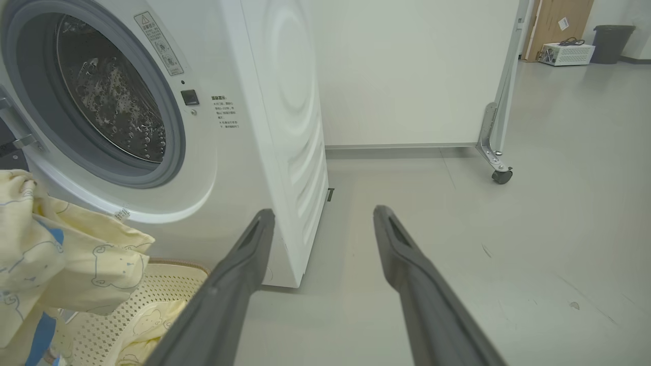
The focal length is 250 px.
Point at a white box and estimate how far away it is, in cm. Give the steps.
Pixel: (565, 53)
Edges: (540, 53), (591, 56)
Apparent size = √((591 - 540)² + (56 - 53)²) = 51 px
Actual size ≈ 41.6 cm
Distance = focal length × actual size / apparent size = 250 × 41.6 / 51 = 203.9 cm
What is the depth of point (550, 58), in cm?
216.7
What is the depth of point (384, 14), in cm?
79.0
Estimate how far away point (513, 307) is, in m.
0.526
